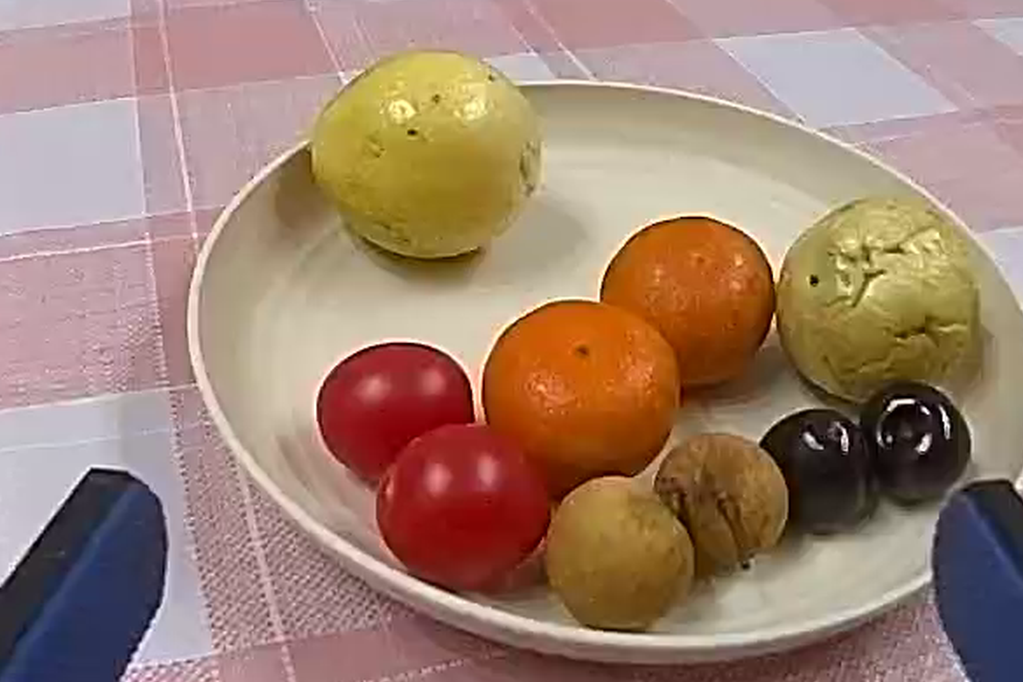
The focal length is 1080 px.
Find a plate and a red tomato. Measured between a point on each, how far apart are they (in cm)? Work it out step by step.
Plate: at (289, 287), depth ~ 25.8 cm
Red tomato: at (464, 501), depth ~ 18.0 cm
Gap across the image ~ 5.7 cm
Depth gap = 25.8 - 18.0 = 7.8 cm
Straight-line distance = sqrt(gap across the image**2 + depth gap**2) = sqrt(5.7**2 + 7.8**2) = 9.7 cm
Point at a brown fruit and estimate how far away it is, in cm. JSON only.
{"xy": [716, 485], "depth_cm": 19.1}
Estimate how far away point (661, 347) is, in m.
0.215
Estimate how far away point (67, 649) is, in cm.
8.2
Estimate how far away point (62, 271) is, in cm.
26.5
